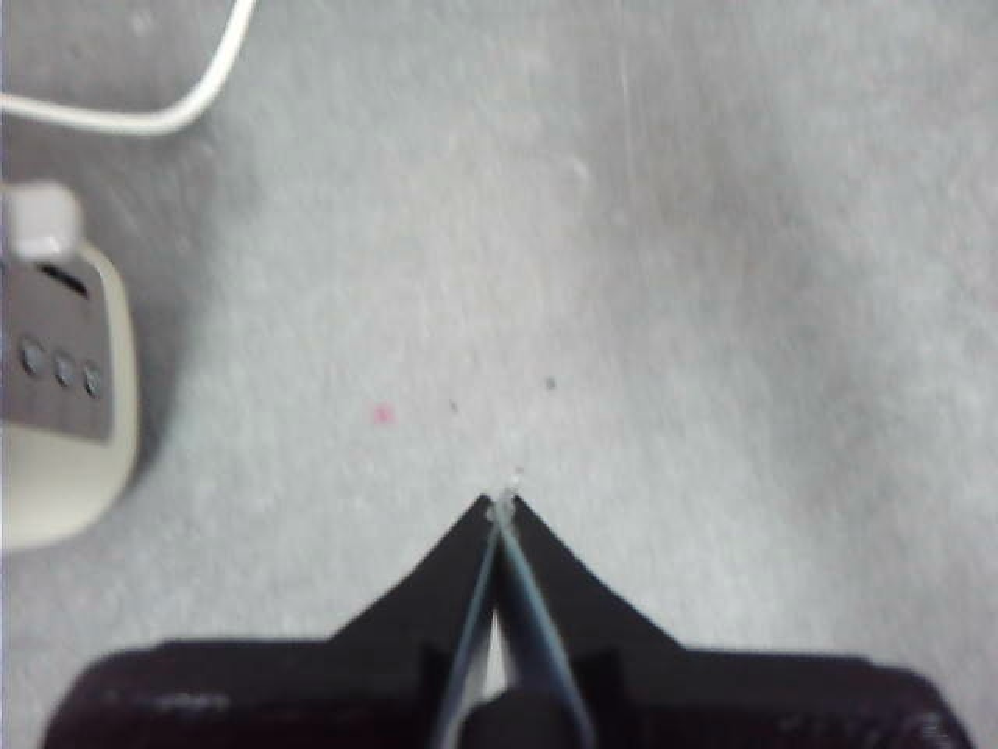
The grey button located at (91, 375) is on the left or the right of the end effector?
Left.
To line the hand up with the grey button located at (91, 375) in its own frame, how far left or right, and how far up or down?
Left by 175 millimeters, down by 36 millimeters.
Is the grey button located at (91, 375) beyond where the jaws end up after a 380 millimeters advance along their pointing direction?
No.
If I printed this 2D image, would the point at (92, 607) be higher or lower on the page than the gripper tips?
Lower.
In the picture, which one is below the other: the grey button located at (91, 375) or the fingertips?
The fingertips.
